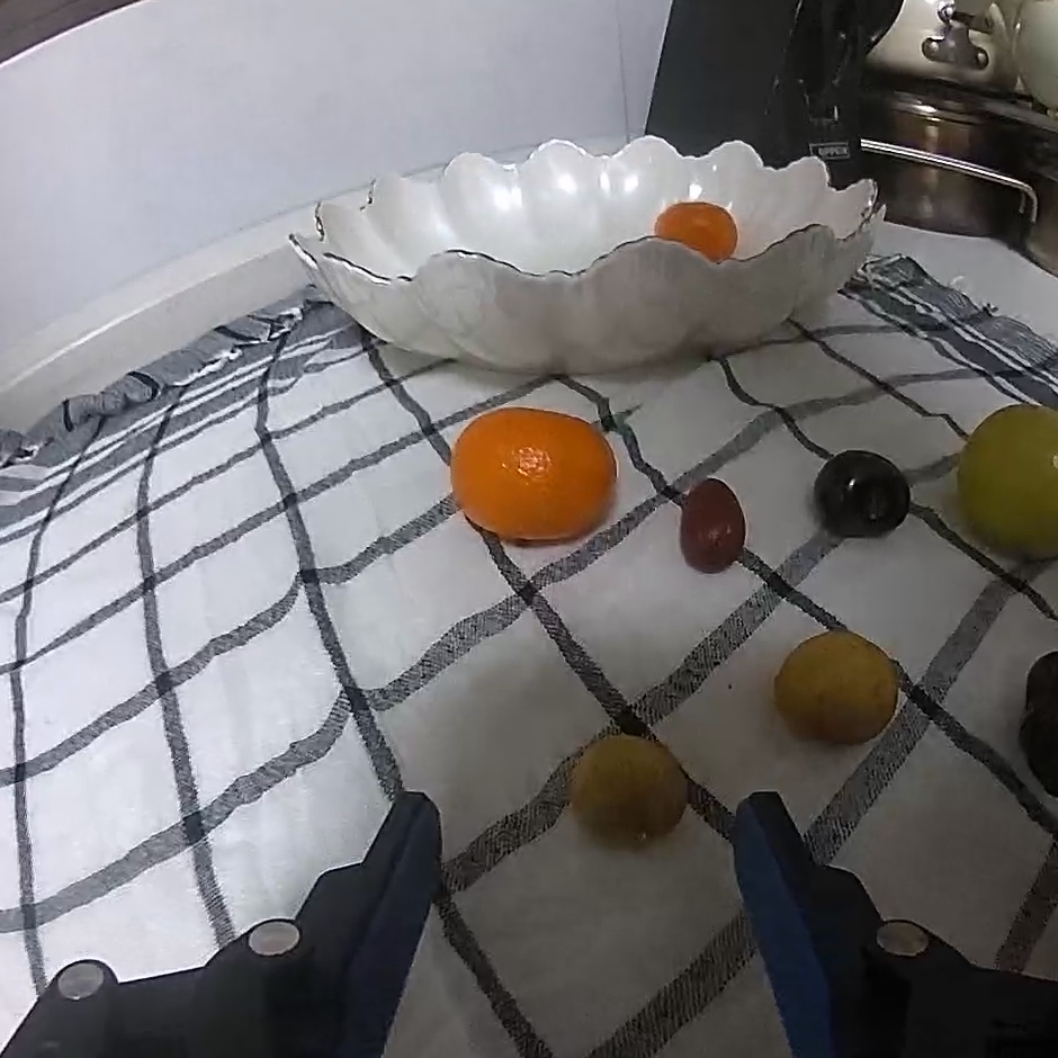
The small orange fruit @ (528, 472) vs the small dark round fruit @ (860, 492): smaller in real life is the small dark round fruit.
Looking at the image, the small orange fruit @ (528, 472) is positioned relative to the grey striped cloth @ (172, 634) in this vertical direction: up.
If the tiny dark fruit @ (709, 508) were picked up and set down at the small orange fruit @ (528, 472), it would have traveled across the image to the left.
